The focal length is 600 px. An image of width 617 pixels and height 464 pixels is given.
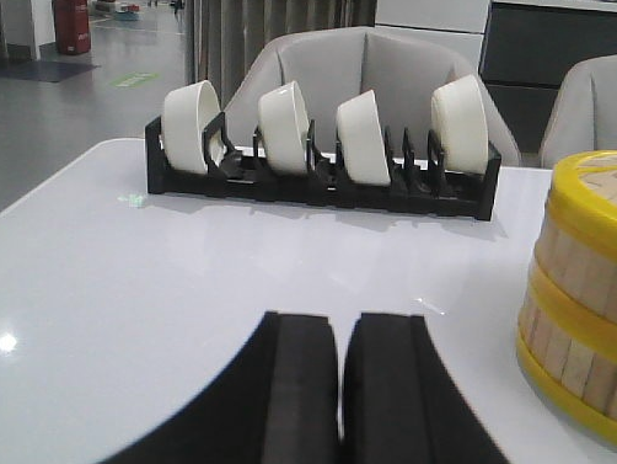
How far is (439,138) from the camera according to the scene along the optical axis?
698 millimetres

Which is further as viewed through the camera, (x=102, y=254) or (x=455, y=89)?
(x=455, y=89)

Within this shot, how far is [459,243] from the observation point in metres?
0.632

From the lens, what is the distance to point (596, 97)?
100.6 cm

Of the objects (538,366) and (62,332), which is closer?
(538,366)

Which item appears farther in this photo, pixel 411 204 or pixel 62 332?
pixel 411 204

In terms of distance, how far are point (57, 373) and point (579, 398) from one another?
1.104 ft

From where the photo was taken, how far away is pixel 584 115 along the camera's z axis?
3.242 ft

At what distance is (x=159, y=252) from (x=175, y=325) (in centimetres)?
12.7

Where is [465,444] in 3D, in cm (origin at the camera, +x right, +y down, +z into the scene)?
(2.1, 2.9, 8.1)

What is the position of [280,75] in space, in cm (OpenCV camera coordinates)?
(-4.5, -25.5, 98.4)

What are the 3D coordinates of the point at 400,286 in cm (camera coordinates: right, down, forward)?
(8.2, 4.9, 53.9)

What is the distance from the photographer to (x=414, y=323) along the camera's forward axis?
112 millimetres

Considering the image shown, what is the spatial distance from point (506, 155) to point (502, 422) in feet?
2.018

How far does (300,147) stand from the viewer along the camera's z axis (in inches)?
27.09

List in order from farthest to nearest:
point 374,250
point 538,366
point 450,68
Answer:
point 450,68, point 374,250, point 538,366

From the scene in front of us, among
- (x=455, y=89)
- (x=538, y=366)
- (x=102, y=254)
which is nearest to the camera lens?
(x=538, y=366)

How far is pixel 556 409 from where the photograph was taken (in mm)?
395

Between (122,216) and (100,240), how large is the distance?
0.060m

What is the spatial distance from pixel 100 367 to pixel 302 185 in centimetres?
34.5

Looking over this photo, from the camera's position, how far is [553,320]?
0.392 m

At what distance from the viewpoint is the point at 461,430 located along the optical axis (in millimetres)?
84

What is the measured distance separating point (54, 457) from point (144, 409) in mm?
55
